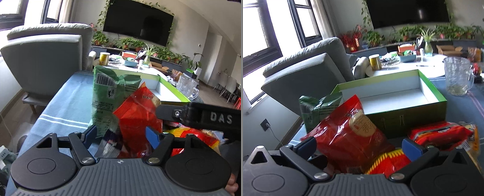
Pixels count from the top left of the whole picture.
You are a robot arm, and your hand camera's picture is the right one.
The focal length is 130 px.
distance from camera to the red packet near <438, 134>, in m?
0.157

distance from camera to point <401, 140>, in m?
0.240

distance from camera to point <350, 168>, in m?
0.175

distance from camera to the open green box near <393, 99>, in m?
0.382

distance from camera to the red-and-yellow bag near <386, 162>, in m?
0.131

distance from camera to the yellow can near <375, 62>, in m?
0.975

